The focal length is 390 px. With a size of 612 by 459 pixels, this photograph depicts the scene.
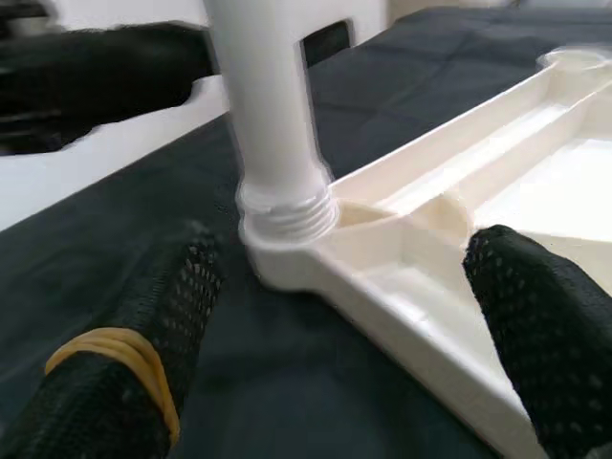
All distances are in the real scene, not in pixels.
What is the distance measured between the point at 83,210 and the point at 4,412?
0.16m

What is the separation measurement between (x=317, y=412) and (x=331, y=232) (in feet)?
0.29

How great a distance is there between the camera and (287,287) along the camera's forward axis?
0.730 feet

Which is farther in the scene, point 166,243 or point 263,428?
point 263,428

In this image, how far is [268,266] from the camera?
0.712ft

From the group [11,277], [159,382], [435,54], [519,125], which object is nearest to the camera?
[159,382]

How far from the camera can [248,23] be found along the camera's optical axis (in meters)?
0.16

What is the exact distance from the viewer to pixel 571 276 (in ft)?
0.23

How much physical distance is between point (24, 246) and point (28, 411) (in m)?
0.28

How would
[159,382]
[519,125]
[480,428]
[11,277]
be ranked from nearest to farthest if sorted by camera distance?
[159,382] → [480,428] → [11,277] → [519,125]

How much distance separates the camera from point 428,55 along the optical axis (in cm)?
56.6

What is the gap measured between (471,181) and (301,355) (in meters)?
0.16

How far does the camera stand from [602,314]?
62 millimetres

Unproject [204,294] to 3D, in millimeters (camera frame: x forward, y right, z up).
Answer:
(83, -22, -15)

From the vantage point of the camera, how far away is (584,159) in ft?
0.98

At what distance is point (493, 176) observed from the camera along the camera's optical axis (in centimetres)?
26.8

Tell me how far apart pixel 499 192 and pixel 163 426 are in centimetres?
27.3

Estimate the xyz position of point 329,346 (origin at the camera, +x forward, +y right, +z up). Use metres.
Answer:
(0.195, 0.012, -0.062)

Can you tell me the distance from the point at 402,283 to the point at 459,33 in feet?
1.88

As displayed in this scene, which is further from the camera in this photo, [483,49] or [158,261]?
[483,49]

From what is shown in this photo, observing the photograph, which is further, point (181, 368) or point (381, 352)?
point (381, 352)

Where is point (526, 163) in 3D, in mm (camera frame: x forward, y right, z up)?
(291, 166, 45)

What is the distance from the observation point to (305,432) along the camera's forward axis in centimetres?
16.5
